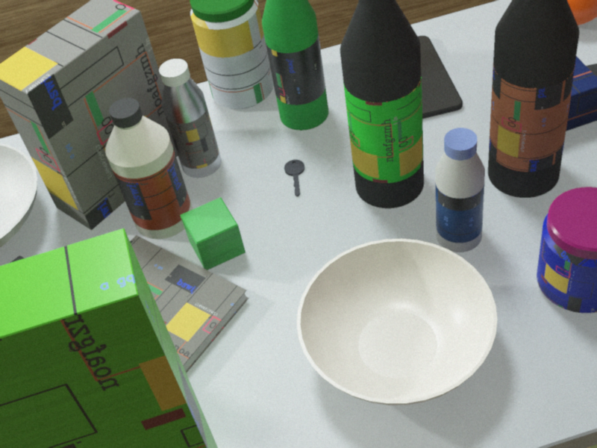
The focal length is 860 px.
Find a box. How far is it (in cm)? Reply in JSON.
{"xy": [77, 100], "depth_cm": 86.6}
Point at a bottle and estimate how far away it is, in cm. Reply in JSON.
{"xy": [189, 120], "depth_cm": 93.1}
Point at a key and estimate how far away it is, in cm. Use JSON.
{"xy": [294, 172], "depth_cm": 97.8}
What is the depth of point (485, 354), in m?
0.735
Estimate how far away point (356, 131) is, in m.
0.863
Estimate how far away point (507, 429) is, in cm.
74.3
